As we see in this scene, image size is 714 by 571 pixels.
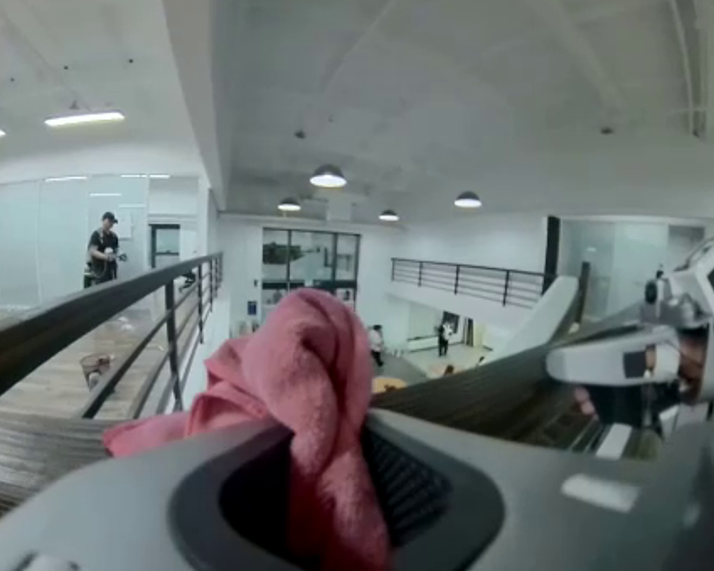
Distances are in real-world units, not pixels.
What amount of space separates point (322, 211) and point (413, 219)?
9.413 ft

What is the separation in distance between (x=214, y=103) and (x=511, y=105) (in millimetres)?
4235

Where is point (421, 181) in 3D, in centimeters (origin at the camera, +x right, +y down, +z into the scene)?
(191.2, -298.9, 695.2)

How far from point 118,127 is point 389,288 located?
881.7cm

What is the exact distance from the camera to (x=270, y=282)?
7510mm

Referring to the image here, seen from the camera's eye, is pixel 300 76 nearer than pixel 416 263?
Yes

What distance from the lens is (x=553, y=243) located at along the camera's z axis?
4.841 meters

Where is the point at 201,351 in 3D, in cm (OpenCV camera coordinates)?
(-140.5, 61.2, 198.8)

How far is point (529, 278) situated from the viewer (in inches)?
196.73

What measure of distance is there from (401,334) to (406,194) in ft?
17.209

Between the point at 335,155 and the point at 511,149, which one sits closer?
the point at 511,149

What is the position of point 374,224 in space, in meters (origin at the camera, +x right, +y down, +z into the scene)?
(0.606, -2.015, 8.275)

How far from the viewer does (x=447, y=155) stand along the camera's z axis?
5.322 m

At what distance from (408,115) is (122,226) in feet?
17.076

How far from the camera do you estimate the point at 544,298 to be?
135.13 inches

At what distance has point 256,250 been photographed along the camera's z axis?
6.933 metres

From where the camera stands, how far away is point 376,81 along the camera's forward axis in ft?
10.098

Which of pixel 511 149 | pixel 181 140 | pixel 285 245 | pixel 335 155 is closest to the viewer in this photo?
pixel 181 140

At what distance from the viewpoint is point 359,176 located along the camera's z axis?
22.044ft

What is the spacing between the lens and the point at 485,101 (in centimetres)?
329.7

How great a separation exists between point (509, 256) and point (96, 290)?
6512mm

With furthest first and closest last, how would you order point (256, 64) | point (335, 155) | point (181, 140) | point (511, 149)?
point (335, 155) > point (511, 149) > point (181, 140) > point (256, 64)

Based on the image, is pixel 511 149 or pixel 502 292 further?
pixel 502 292
